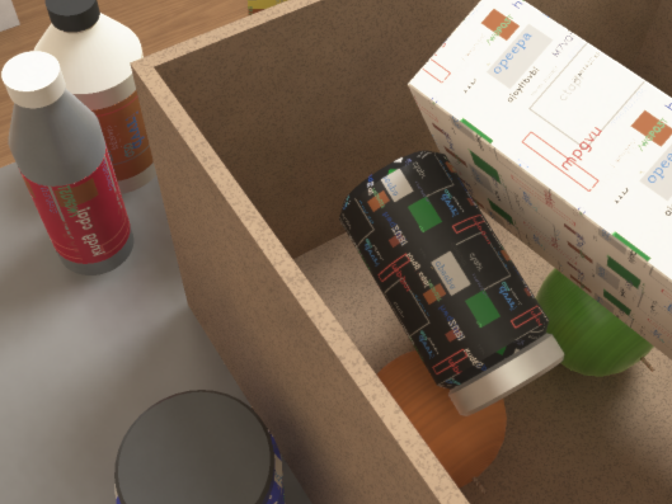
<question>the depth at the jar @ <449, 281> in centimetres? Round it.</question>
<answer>About 40 centimetres</answer>
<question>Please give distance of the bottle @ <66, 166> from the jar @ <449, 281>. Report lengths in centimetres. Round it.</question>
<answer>About 23 centimetres</answer>
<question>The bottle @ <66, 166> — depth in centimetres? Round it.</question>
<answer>About 48 centimetres</answer>
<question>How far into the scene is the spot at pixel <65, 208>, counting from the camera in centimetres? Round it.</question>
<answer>About 51 centimetres</answer>
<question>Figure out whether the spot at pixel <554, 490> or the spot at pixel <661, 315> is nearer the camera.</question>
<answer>The spot at pixel <661, 315></answer>
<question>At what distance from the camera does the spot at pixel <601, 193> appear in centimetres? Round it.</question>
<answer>About 33 centimetres</answer>
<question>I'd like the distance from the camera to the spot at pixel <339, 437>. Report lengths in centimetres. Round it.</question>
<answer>About 36 centimetres</answer>
